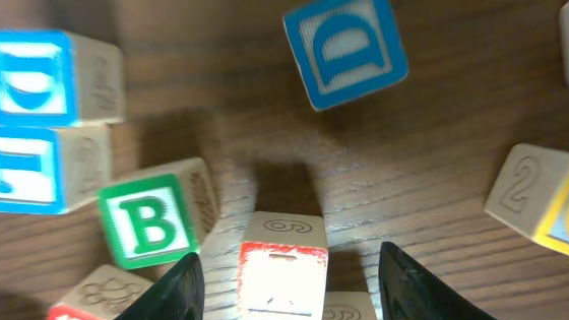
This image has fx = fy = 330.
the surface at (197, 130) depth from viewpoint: 13.5 cm
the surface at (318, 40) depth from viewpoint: 9.7 cm
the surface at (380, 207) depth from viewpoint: 13.6 cm
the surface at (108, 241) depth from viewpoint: 14.7 cm
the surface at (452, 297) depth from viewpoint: 6.5 cm
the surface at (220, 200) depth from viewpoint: 14.0 cm
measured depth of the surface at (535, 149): 11.6 cm
